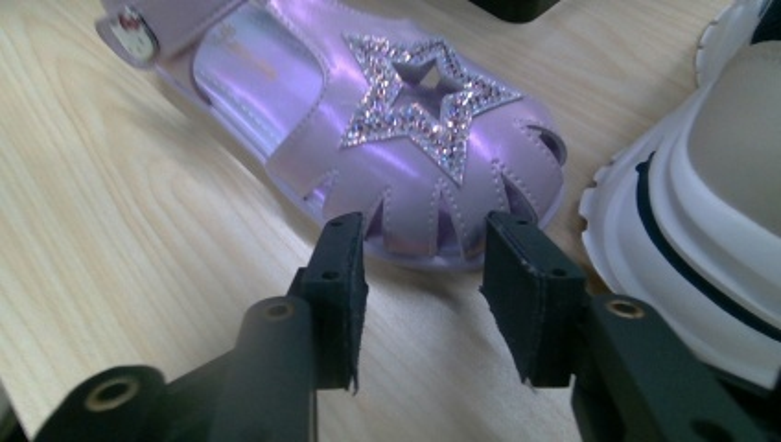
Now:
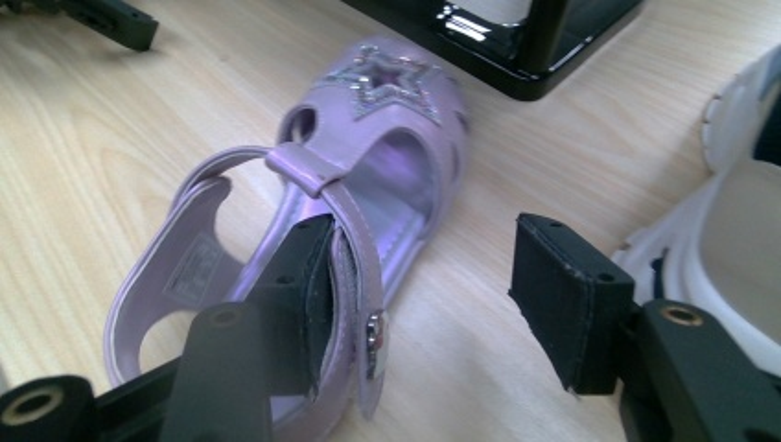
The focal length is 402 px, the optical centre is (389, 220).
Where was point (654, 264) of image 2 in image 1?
[640, 167]
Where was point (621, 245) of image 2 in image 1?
[606, 162]
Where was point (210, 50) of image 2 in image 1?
out of view
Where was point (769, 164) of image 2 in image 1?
[769, 43]
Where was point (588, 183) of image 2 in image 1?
[576, 104]
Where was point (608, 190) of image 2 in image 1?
[596, 111]
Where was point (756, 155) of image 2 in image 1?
[754, 40]
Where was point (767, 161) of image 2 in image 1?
[767, 40]
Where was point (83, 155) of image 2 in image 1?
[37, 64]
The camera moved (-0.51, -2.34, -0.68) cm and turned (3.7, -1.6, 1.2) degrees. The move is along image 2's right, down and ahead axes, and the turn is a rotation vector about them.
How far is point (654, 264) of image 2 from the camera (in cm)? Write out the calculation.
Same point in image 1: (640, 167)
Lens distortion: small
Corrected for the turn = (640, 167) rotated by (-3.7, 1.6, -1.2) degrees = (653, 187)
Shift in y = 187 − 264 = -77 px
Pixels from centre = 187 − 220 = -33 px
Depth = (focal length × move down − pixels from centre × move ahead) / shift = (402 × (-2.34) − (-33) × (-0.68)) / (-77) = (-940.68 − 22.44) / (-77) = -963.12 / (-77) = 12.5 cm
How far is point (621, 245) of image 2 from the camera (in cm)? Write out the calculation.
Same point in image 1: (606, 162)
Lens distortion: small
Corrected for the turn = (606, 162) rotated by (-3.7, 1.6, -1.2) degrees = (618, 183)
Shift in y = 183 − 245 = -62 px
Pixels from centre = 183 − 220 = -37 px
Depth = (focal length × move down − pixels from centre × move ahead) / shift = (402 × (-2.34) − (-37) × (-0.68)) / (-62) = (-940.68 − 25.16) / (-62) = -965.84 / (-62) = 15.6 cm
